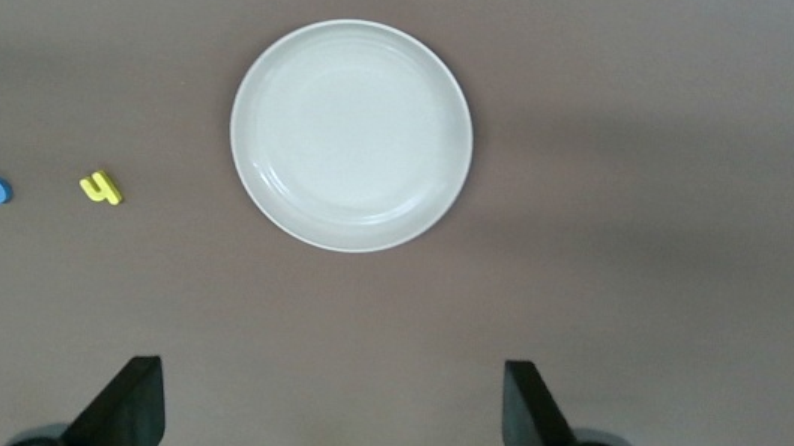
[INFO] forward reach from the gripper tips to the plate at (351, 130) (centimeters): 34.1
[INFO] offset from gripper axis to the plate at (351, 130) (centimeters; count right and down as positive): [-0.8, -4.8]
